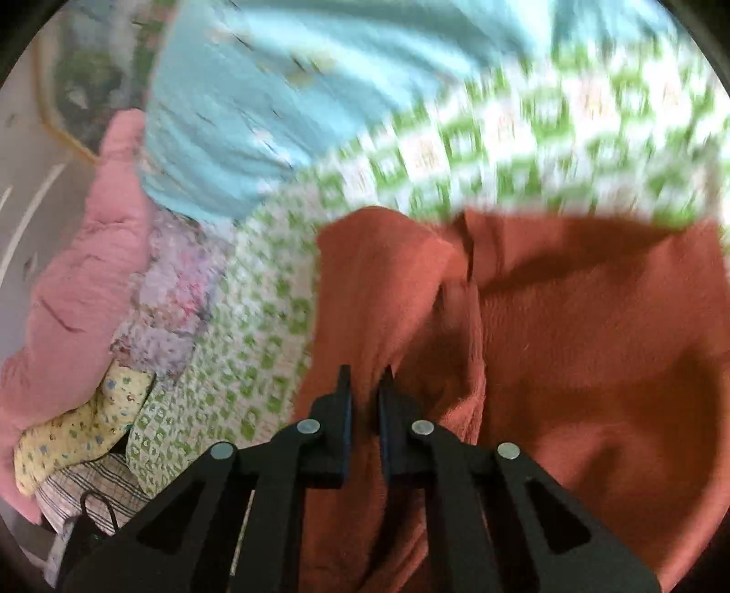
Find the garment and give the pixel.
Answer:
(592, 342)

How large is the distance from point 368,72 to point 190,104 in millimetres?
257

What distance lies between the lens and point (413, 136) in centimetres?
22.8

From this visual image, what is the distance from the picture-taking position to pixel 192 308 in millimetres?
534

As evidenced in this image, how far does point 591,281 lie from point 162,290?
70.4 centimetres

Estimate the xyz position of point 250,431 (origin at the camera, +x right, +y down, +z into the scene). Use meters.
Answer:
(-0.137, 0.159, 0.296)

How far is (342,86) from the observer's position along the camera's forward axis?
23.3 centimetres

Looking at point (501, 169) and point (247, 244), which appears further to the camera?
point (247, 244)

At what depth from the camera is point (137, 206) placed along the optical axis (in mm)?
490

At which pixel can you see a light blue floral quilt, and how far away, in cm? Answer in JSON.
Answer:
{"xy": [320, 91], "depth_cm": 24.4}

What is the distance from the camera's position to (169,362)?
53.3cm

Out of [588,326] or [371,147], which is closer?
[588,326]

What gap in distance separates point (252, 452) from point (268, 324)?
303 mm

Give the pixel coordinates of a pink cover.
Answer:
(77, 274)

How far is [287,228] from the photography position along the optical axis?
0.369 metres

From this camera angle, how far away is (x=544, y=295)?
13.4cm

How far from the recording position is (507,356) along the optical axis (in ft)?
0.438

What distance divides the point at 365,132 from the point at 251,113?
0.160 meters

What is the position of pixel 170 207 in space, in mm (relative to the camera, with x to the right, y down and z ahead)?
(-457, -221, 528)

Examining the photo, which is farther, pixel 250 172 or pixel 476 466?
pixel 250 172
